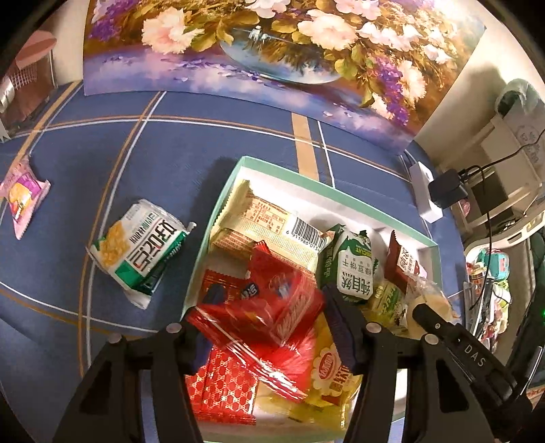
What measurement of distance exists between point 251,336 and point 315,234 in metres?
0.097

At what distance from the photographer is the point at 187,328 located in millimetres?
76

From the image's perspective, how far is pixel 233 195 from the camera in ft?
0.531

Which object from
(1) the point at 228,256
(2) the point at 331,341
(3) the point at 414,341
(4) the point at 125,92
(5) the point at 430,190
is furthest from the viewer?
(5) the point at 430,190

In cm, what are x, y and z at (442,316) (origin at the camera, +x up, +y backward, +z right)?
(-7.6, -13.2, 15.7)

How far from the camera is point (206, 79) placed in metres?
0.218

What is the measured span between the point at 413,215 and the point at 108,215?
40.7cm

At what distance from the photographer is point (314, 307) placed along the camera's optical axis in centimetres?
9.5

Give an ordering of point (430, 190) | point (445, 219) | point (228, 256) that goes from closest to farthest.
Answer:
1. point (228, 256)
2. point (430, 190)
3. point (445, 219)

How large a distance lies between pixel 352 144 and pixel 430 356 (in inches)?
12.46

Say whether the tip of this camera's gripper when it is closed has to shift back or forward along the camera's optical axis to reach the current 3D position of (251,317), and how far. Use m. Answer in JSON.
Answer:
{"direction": "back", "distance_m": 0.051}

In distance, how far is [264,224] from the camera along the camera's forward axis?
0.474ft

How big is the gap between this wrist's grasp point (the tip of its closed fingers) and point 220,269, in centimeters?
4.8

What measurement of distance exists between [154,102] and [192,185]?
15.9 centimetres

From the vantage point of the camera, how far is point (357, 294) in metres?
0.155

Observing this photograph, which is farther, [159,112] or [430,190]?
[430,190]

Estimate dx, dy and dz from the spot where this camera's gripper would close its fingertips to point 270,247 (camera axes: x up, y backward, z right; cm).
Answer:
(2.5, -1.2, -0.1)

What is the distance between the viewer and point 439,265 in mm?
222

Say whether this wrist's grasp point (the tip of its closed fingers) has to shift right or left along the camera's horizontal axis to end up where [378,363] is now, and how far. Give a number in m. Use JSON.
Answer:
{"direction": "right", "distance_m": 0.037}

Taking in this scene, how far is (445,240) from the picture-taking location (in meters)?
0.305

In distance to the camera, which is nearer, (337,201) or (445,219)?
(337,201)

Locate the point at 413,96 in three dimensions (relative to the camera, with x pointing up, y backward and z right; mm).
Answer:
(227, -231, 235)

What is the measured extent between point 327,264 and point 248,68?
26.0 centimetres

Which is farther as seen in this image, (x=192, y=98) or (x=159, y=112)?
(x=192, y=98)

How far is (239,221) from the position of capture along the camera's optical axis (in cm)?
14.3

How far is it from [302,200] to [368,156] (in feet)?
0.591

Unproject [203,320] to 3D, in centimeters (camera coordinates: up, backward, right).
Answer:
(-3.5, -7.5, -2.7)
